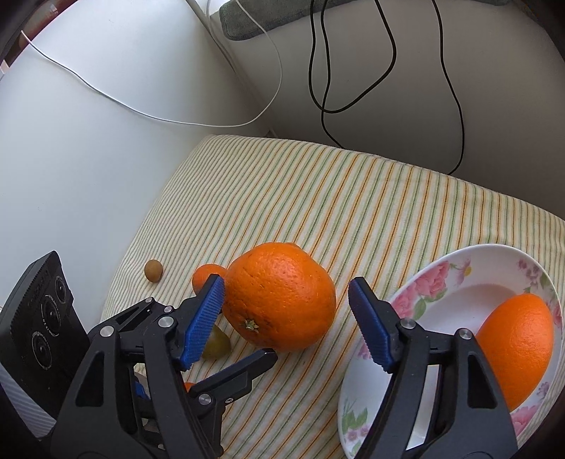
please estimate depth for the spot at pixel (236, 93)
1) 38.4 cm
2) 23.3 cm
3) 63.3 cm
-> 1)
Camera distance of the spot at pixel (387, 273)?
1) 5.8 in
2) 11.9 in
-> 1)
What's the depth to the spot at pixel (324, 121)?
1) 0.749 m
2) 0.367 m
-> 2)
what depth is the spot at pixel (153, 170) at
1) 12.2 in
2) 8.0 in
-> 1)
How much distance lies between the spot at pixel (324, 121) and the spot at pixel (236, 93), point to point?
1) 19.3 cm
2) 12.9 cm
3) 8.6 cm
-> 1)
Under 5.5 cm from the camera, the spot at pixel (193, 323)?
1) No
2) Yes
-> 1)
